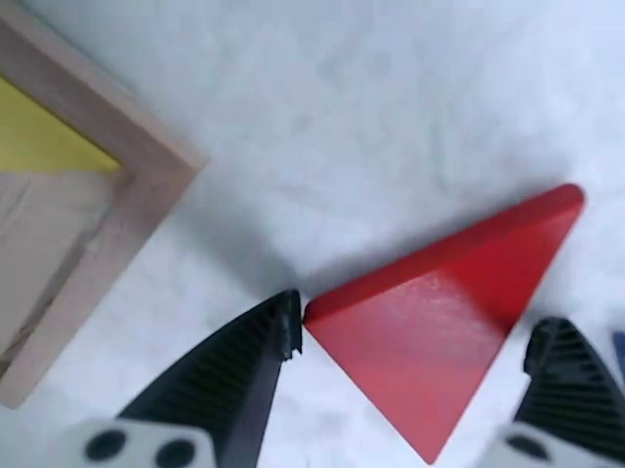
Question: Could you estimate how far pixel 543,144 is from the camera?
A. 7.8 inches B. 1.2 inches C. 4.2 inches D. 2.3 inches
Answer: C. 4.2 inches

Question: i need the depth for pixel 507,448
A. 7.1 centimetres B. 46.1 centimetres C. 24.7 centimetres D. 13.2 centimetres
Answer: A. 7.1 centimetres

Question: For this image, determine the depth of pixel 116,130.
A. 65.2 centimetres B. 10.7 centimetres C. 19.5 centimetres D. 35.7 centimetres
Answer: B. 10.7 centimetres

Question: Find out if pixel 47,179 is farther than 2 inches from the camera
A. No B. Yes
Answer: B. Yes

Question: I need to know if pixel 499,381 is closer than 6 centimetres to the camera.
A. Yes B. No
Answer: B. No

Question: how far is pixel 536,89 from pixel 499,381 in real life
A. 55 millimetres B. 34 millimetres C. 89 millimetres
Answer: C. 89 millimetres

